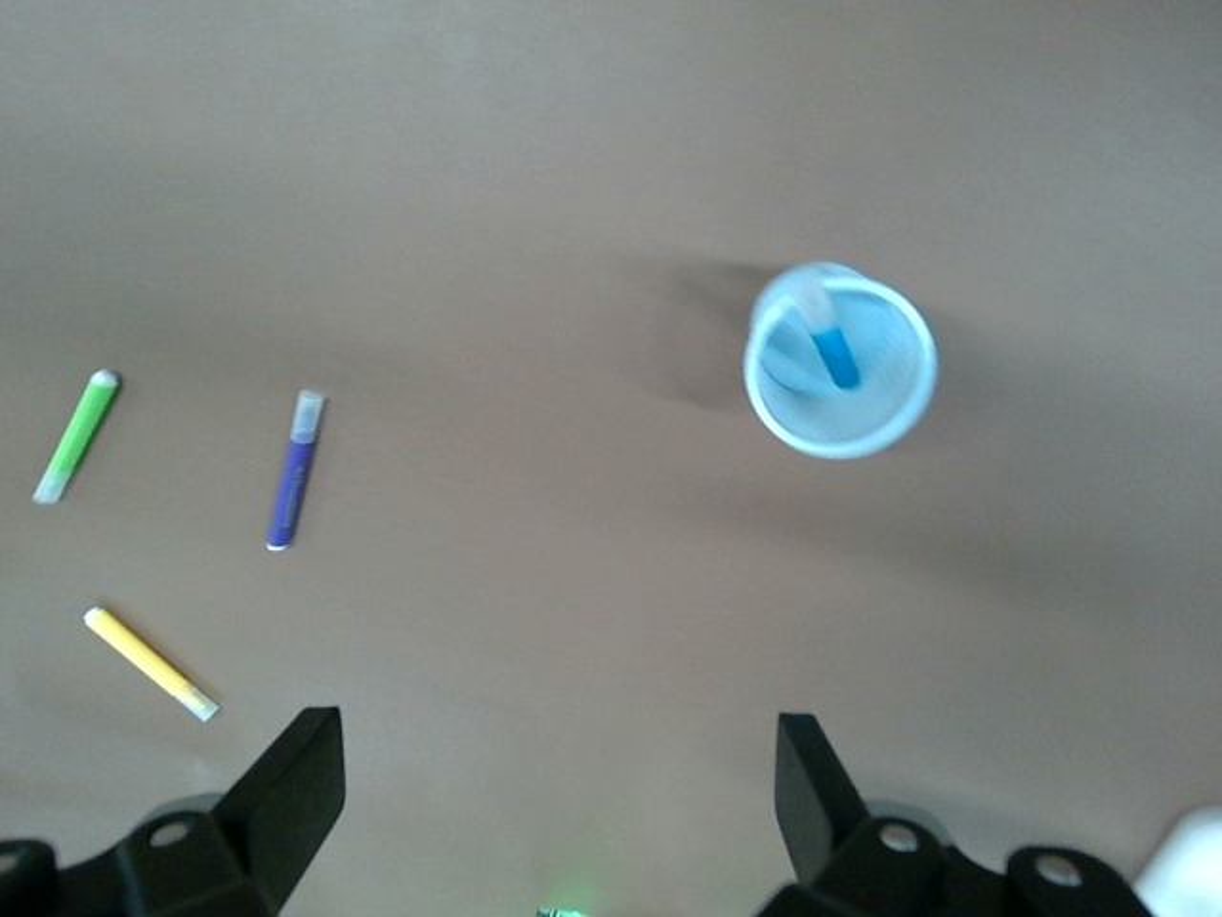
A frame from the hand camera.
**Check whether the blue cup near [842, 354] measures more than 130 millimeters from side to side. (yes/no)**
No

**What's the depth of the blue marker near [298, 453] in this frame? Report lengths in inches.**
20.6 inches

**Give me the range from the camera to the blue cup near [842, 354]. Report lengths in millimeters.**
396 millimeters

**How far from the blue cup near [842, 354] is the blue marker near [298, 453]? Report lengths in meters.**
0.374 meters

